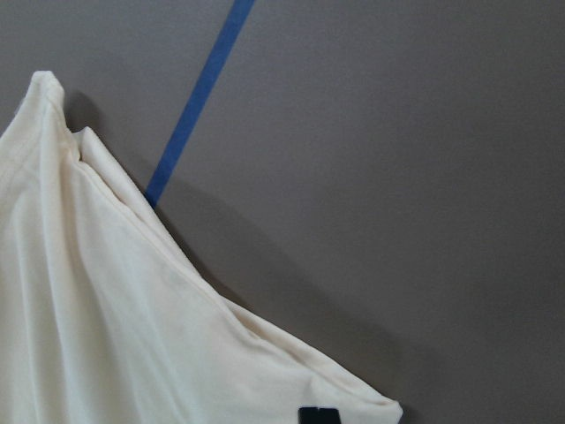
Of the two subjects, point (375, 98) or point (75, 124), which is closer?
point (375, 98)

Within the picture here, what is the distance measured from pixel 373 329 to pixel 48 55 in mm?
248

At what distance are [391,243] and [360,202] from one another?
0.92 inches

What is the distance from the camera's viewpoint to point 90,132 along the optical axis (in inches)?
9.36

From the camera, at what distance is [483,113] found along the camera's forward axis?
0.570ft

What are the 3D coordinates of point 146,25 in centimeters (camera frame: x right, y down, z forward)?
(-7.6, -10.3, 22.6)

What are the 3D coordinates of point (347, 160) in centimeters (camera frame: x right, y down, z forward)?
(3.0, -2.4, 19.3)

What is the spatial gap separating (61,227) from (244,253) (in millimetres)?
106

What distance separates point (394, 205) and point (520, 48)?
82 millimetres

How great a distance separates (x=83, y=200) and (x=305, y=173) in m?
0.13

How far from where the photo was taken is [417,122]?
182mm

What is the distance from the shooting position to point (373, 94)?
18.8 cm

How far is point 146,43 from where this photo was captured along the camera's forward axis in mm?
226

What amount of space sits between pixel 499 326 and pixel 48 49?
0.949 feet

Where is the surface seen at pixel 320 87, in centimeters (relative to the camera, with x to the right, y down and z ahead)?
(1.7, -5.9, 19.6)

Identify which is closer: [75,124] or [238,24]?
[238,24]

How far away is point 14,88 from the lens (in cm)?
26.2

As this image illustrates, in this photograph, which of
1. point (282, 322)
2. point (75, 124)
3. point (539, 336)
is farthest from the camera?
point (75, 124)

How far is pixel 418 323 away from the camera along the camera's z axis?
186mm

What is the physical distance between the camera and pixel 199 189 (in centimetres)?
22.0

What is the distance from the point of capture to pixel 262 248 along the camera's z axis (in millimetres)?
209

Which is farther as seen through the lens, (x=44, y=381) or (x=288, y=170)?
(x=44, y=381)

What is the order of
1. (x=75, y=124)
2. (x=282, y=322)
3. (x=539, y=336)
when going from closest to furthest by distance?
1. (x=539, y=336)
2. (x=282, y=322)
3. (x=75, y=124)
